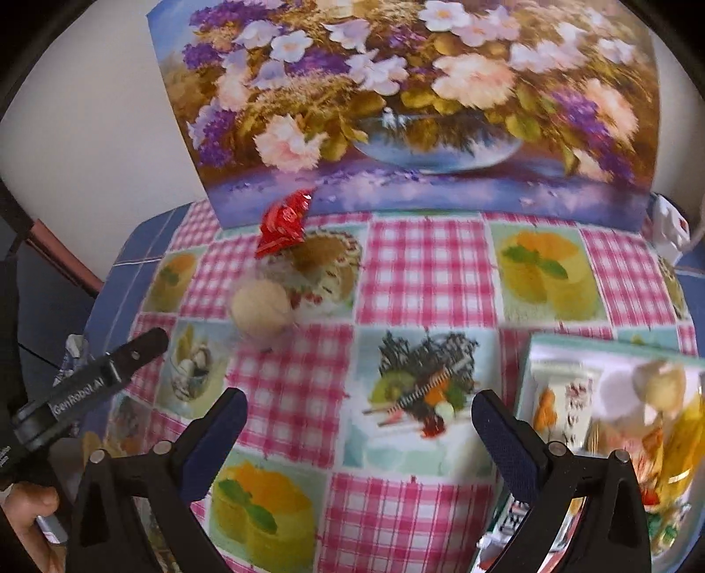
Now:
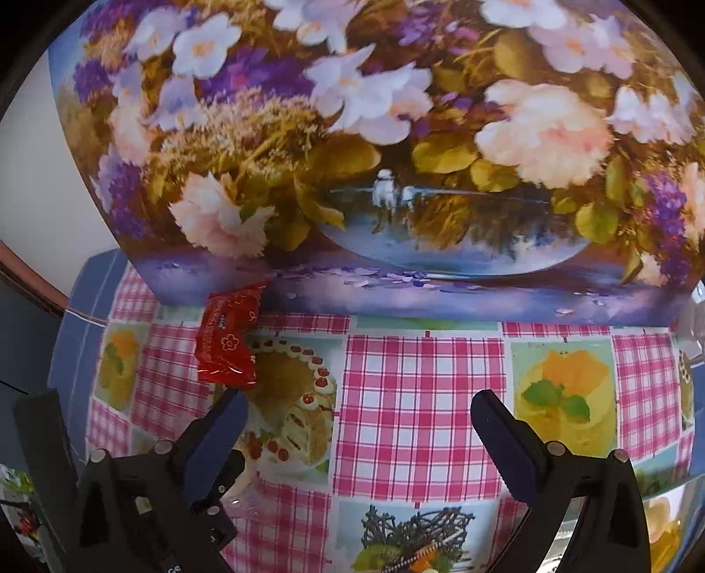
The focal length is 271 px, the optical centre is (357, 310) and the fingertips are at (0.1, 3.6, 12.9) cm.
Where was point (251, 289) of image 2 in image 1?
[306, 191]
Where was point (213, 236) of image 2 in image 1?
[283, 156]
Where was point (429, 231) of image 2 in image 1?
[417, 141]
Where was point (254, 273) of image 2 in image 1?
[307, 182]
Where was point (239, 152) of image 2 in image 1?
[308, 101]
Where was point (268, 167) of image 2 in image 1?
[325, 109]
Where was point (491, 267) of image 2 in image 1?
[460, 162]
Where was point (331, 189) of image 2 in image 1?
[360, 120]
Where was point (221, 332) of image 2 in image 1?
[284, 208]
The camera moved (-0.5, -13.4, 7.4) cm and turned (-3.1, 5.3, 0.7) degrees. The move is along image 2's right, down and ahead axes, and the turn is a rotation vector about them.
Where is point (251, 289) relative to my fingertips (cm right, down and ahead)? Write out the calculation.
Match in image 1: (306, 191)
Lens distortion: too large to triangulate
Depth ≈ 19.2 cm
Right of the camera ≈ -7.9 cm
Down from the camera ≈ -1.5 cm
From the fingertips = (right, down, depth) - fingertips = (-7.9, -1.5, 19.2) - (0.1, 3.6, 12.9) = (-8.0, -5.1, 6.3) cm
If I closed now, would that point be between the fingertips? no
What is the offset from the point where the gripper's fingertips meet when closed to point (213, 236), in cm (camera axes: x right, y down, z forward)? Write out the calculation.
Match in image 1: (283, 156)
Lens distortion: too large to triangulate
Depth ≈ 17.2 cm
Right of the camera ≈ -10.5 cm
Down from the camera ≈ -5.4 cm
From the fingertips = (right, down, depth) - fingertips = (-10.5, -5.4, 17.2) - (0.1, 3.6, 12.9) = (-10.6, -9.0, 4.3) cm
If I closed now, would that point be between the fingertips? no
